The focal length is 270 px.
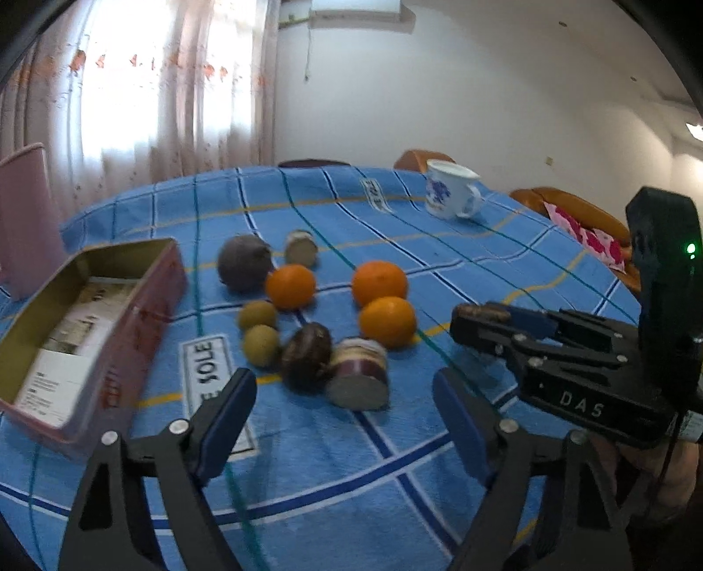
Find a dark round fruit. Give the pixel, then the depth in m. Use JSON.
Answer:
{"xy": [307, 356], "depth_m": 0.137}

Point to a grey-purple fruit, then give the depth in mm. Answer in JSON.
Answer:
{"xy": [244, 268], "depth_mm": 205}

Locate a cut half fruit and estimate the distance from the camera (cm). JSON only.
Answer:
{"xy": [357, 378], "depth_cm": 12.8}

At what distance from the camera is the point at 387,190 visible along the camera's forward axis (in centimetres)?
47.7

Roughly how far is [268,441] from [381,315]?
10.6 cm

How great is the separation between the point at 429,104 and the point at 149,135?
2261mm

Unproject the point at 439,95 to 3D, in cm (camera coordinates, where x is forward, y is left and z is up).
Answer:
(183.4, -88.4, 190.4)

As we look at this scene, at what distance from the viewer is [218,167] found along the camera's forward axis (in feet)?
4.97

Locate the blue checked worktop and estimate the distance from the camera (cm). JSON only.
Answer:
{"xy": [439, 246], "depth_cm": 33.0}

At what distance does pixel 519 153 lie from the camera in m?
2.02

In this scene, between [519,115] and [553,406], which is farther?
[519,115]

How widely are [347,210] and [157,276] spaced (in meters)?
0.33

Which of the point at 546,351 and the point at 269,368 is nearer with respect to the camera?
the point at 546,351

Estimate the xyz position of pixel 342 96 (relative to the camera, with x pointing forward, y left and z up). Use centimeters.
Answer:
(195.8, 1.6, 188.3)

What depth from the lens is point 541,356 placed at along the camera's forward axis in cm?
9.8

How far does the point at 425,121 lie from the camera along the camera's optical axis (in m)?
2.01

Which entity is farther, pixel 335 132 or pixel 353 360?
pixel 335 132

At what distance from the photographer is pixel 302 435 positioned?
127 millimetres

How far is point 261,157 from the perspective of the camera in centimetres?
207.1

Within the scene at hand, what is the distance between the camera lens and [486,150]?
6.838 ft

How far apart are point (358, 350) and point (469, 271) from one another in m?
0.21

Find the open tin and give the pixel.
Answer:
(92, 316)
